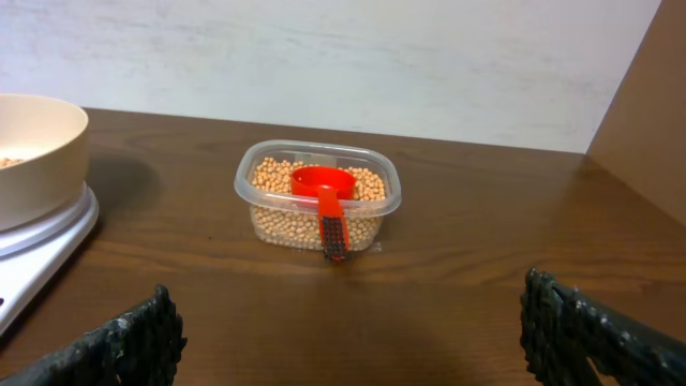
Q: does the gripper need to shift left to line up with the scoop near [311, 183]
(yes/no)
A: yes
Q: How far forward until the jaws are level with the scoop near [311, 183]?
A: Around 26.2 centimetres forward.
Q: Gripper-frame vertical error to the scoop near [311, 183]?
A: Move the gripper 7.2 centimetres down.
